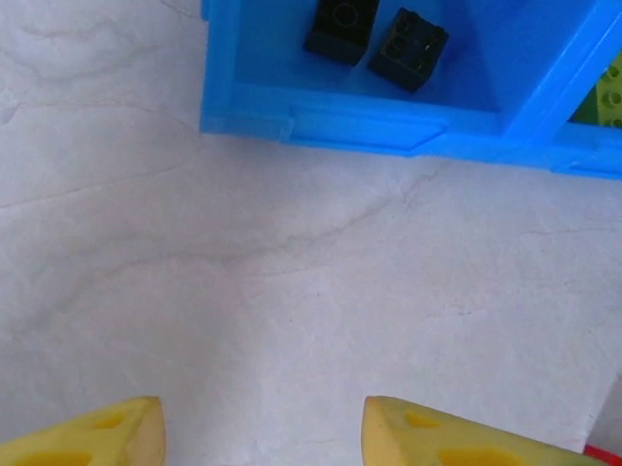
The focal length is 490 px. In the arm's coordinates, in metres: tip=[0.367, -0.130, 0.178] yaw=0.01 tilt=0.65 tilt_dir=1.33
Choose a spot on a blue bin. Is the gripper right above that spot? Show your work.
Blue bin: pixel (365, 127)
Where the gripper would land: (204, 362)
Gap right in the picture: about 0.071 m
Gap up in the picture: about 0.109 m
Picture right, in the arm's axes = (cos(yaw), sin(yaw)) = (cos(0.01), sin(0.01)) = (1.000, 0.010)
Picture up, in the arm's axes = (-sin(yaw), cos(yaw)) = (-0.010, 1.000)
Move = gap right * picture right + gap up * picture up = 0.071 * (1.000, 0.010) + 0.109 * (-0.010, 1.000) = (0.070, 0.110) m
Goal = tip + move = (0.367, -0.130) + (0.070, 0.110) = (0.437, -0.020) m
Distance to move = sqrt(0.070^2 + 0.110^2) = 0.130 m
Lined up (within 0.02 m)? 0.130 >= 0.02, so no
